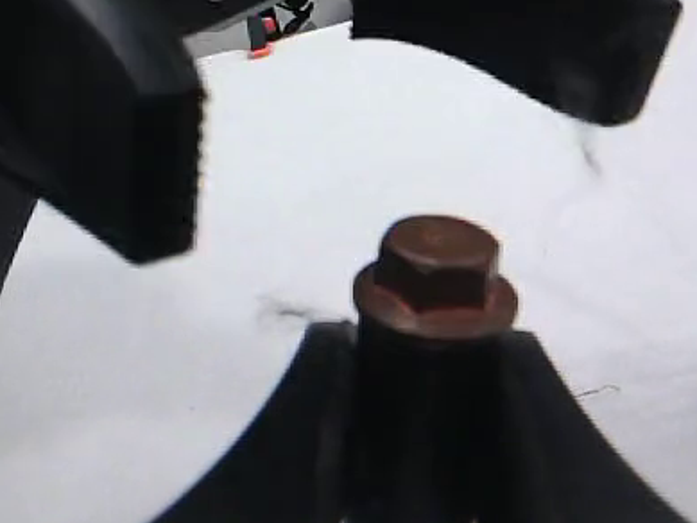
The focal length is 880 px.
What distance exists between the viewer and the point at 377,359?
107 millimetres

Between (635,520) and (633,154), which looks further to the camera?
(633,154)

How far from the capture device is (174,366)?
0.374 meters

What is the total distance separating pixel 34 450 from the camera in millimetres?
357

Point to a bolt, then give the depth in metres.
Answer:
(434, 280), 0.104 metres

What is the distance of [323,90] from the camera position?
0.545 meters

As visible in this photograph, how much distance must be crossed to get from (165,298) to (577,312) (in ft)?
0.615

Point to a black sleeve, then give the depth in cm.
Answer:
[413,479], 11.2 cm

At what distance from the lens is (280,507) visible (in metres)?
0.081

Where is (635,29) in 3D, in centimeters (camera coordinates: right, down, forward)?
(4.3, -3.4, 12.5)

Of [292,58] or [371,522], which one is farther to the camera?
[292,58]

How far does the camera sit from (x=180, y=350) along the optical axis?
0.381 metres

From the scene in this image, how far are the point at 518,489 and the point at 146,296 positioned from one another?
34.6cm

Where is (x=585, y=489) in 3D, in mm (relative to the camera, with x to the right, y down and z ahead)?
(22, 21, 82)

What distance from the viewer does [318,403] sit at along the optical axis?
9.9 centimetres

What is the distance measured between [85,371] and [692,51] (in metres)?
0.347

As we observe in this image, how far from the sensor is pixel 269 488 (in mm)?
84

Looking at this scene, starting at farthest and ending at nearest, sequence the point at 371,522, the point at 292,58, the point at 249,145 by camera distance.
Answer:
the point at 292,58 > the point at 249,145 > the point at 371,522

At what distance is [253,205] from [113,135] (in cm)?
37.4
